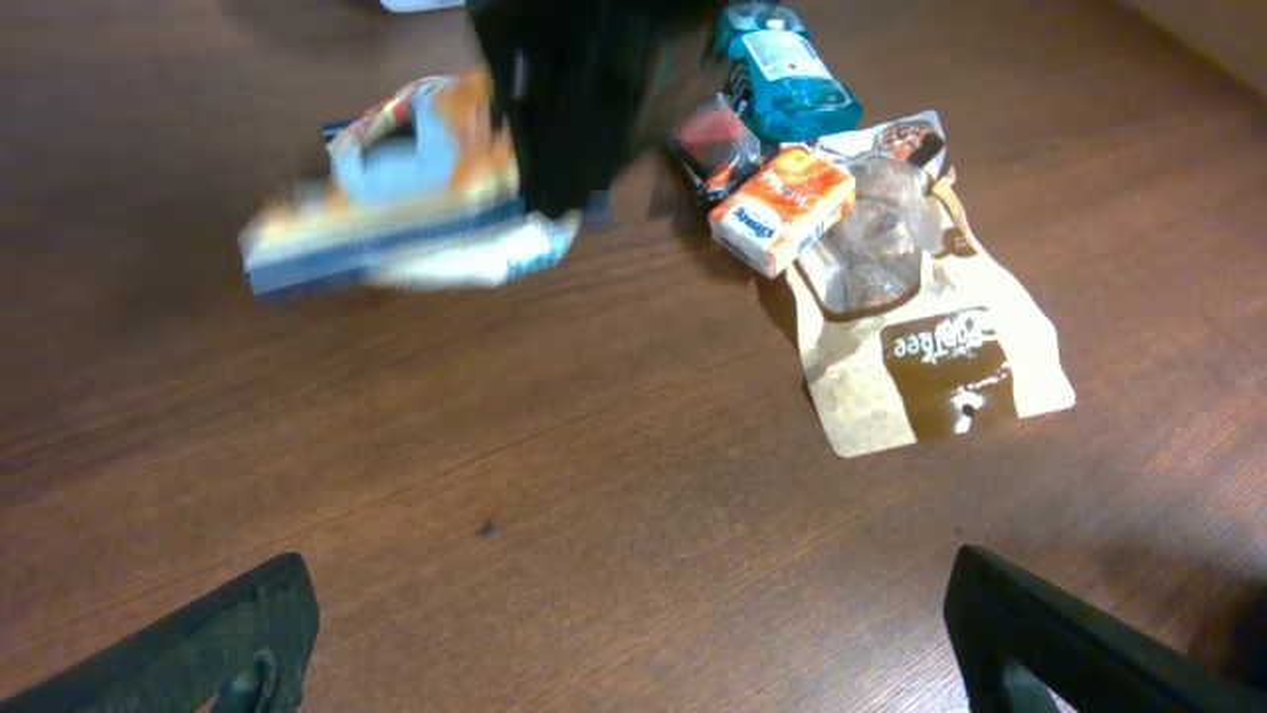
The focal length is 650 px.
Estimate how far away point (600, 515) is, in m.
0.293
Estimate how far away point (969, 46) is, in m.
0.628
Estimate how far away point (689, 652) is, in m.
0.269
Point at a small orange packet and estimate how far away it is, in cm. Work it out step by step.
Pixel: (794, 199)
Edge pixels: (733, 253), (832, 164)
Size in pixels = sqrt((832 - 733)^2 + (253 - 164)^2) = 133 px
True size ≈ 8.0 cm
Distance = focal length * true size / size in pixels = 650 * 8.0 / 133 = 39.1 cm
